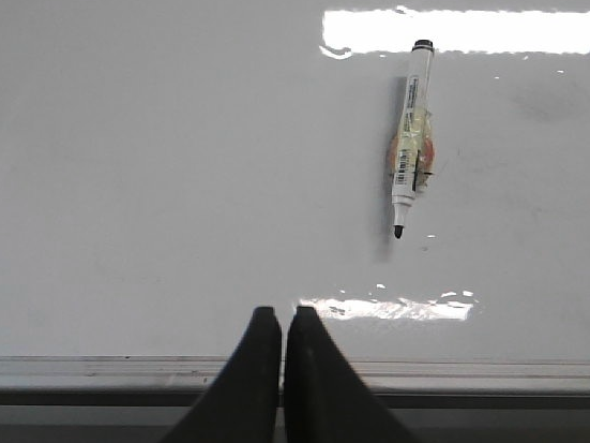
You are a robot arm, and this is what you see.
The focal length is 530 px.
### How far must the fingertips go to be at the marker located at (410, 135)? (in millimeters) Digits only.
246

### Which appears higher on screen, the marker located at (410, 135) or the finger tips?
the marker located at (410, 135)

